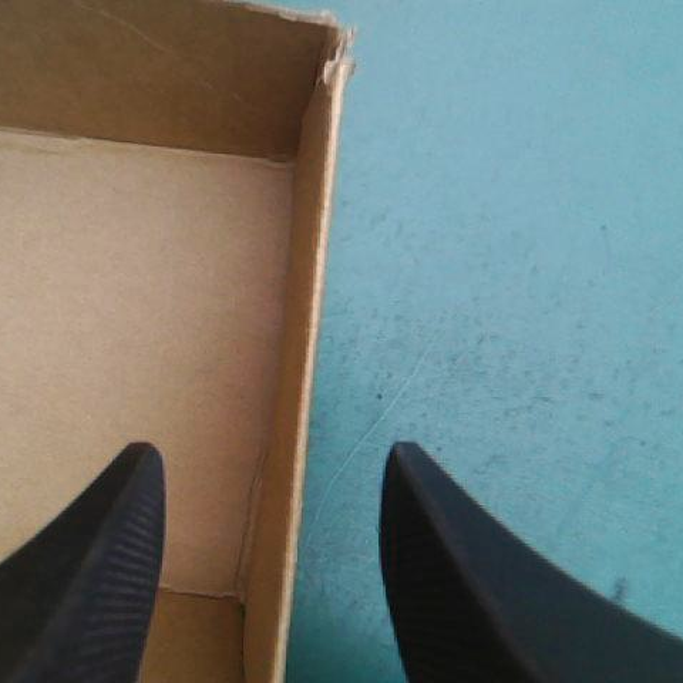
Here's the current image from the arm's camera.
Q: Before grasping the box at pixel [69, 198], should you move the gripper right? Answer yes or no.
A: No
Q: Along the approach vector, what's the offset from the TCP to the box at pixel [69, 198]? No need to be exact.
A: 7 inches
Q: Using the camera on the wrist, should the hand be nudged up or down to point right at the box at pixel [69, 198]?
A: Up
